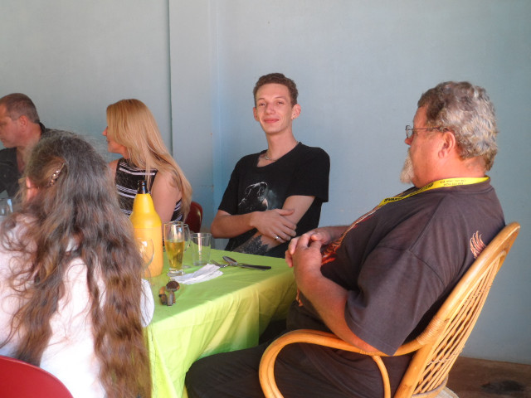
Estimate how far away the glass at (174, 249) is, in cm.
249.2
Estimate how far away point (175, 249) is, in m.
2.461
